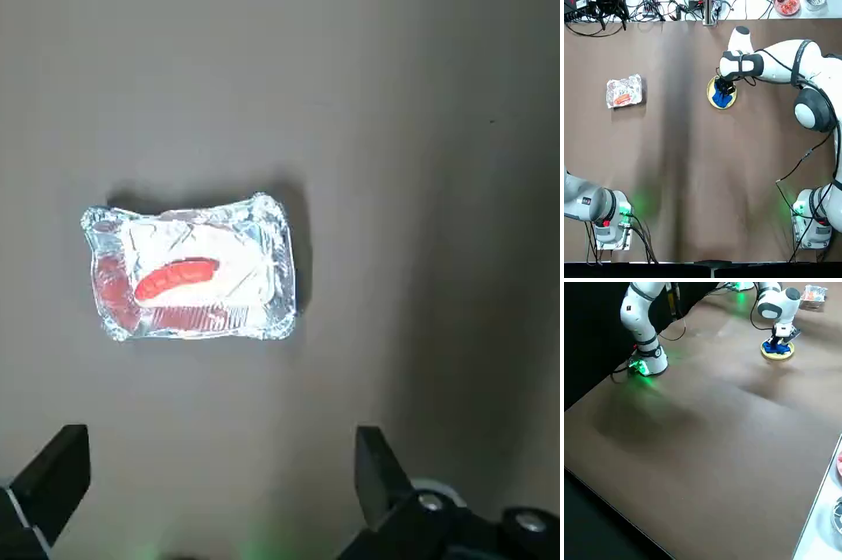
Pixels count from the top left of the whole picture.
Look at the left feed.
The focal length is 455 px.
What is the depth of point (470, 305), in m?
0.504
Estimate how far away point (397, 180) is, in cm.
47.5
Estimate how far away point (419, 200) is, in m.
0.478
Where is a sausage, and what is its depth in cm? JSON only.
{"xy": [178, 278], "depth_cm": 52.3}
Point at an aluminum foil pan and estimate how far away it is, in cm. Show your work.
Position in the image: (277, 316)
Edges: (91, 280), (294, 263)
Apparent size = sqrt((294 - 91)**2 + (280 - 263)**2) = 204 px
Real size ~ 22.9 cm
Distance from the camera = focal length * real size / apparent size = 455 * 22.9 / 204 = 51.1 cm
